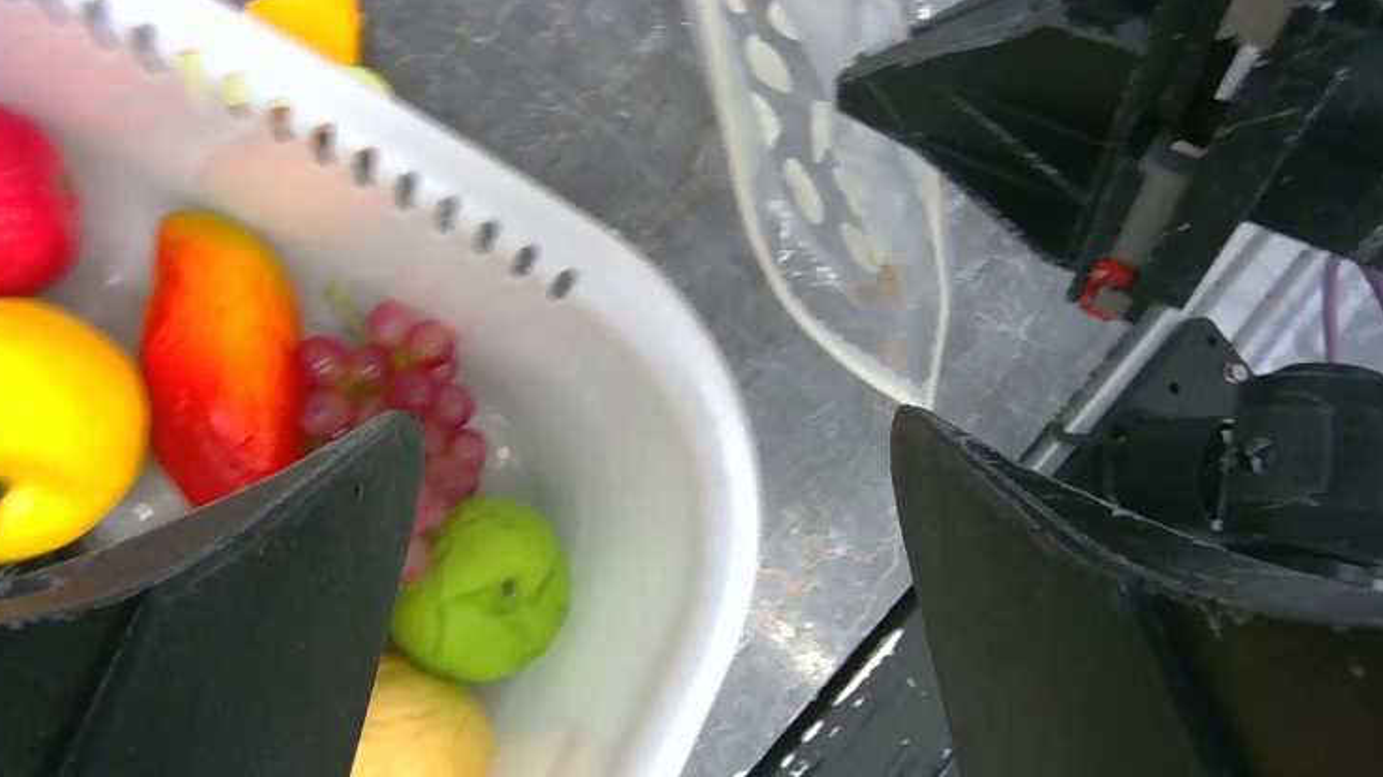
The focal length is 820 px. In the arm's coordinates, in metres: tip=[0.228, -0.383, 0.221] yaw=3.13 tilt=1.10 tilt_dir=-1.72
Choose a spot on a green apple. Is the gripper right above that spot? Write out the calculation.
Green apple: at (482, 612)
Going straight down, the gripper lands at: (542, 461)
Error right in the image ≈ -0.022 m
Error up in the image ≈ -0.050 m
Image right, in the arm's axes = (cos(yaw), sin(yaw)) = (cos(3.13), sin(3.13)) = (-1.000, 0.012)
Image up, in the arm's axes = (-sin(yaw), cos(yaw)) = (-0.012, -1.000)
Move = error right · image right + error up · image up = -0.022 · (-1.000, 0.012) + (-0.050) · (-0.012, -1.000) = (0.023, 0.050) m
Target = tip + move = (0.228, -0.383) + (0.023, 0.050) = (0.251, -0.333) m
Length of the move = √(0.023² + 0.050²) = 0.055 m
Lined up (within 0.02 m)? 0.055 ≥ 0.02, so no
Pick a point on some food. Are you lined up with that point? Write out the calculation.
Food: at (221, 333)
Going straight down, the gripper lands at: (542, 461)
Error right in the image ≈ -0.112 m
Error up in the image ≈ 0.042 m
Image right, in the arm's axes = (cos(yaw), sin(yaw)) = (cos(3.13), sin(3.13)) = (-1.000, 0.012)
Image up, in the arm's axes = (-sin(yaw), cos(yaw)) = (-0.012, -1.000)
Move = error right · image right + error up · image up = -0.112 · (-1.000, 0.012) + 0.042 · (-0.012, -1.000) = (0.111, -0.043) m
Target = tip + move = (0.228, -0.383) + (0.111, -0.043) = (0.339, -0.426) m
Length of the move = √(0.111² + (-0.043)²) = 0.119 m
Lined up (within 0.02 m)? 0.119 ≥ 0.02, so no
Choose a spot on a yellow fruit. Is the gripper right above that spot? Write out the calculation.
Yellow fruit: at (0, 392)
Going straight down, the gripper lands at: (542, 461)
Error right in the image ≈ -0.159 m
Error up in the image ≈ 0.017 m
Image right, in the arm's axes = (cos(yaw), sin(yaw)) = (cos(3.13), sin(3.13)) = (-1.000, 0.012)
Image up, in the arm's axes = (-sin(yaw), cos(yaw)) = (-0.012, -1.000)
Move = error right · image right + error up · image up = -0.159 · (-1.000, 0.012) + 0.017 · (-0.012, -1.000) = (0.159, -0.019) m
Target = tip + move = (0.228, -0.383) + (0.159, -0.019) = (0.387, -0.402) m
Length of the move = √(0.159² + (-0.019)²) = 0.160 m
Lined up (within 0.02 m)? 0.160 ≥ 0.02, so no
